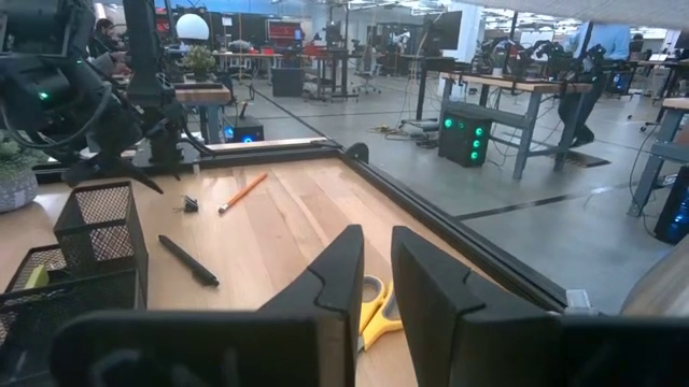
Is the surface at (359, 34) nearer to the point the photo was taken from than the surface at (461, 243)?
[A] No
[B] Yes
[A] No
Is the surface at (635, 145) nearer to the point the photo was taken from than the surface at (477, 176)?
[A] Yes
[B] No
[B] No
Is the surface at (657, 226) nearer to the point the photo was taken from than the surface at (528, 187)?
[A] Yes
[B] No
[A] Yes
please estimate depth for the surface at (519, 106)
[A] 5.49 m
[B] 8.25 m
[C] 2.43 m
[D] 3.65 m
[D] 3.65 m
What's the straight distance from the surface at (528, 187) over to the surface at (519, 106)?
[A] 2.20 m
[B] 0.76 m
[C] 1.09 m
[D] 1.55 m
[C] 1.09 m
